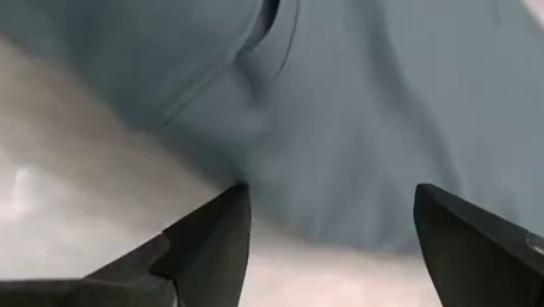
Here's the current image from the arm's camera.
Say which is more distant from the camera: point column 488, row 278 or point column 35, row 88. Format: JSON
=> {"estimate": "point column 35, row 88"}
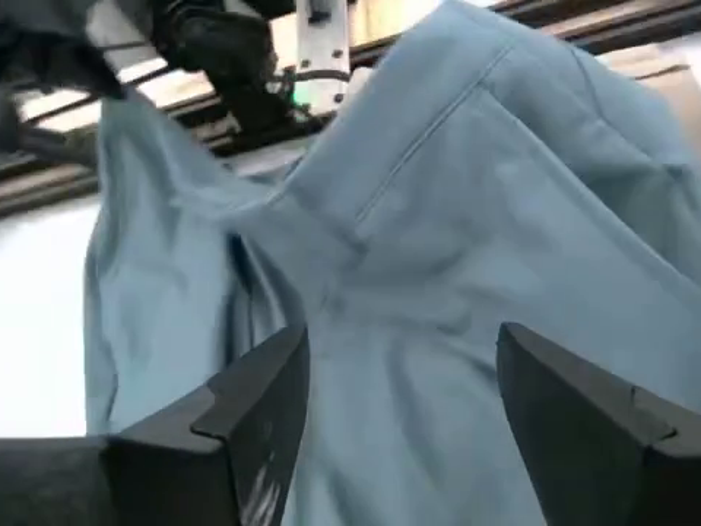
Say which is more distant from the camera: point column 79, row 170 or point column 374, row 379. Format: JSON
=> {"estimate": "point column 79, row 170"}
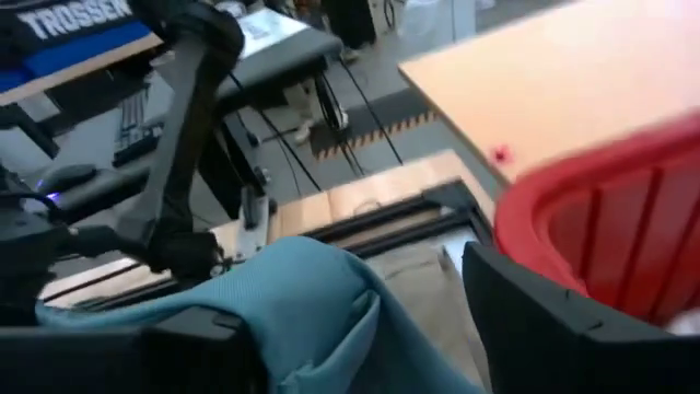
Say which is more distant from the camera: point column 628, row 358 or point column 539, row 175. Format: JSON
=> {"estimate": "point column 539, row 175"}
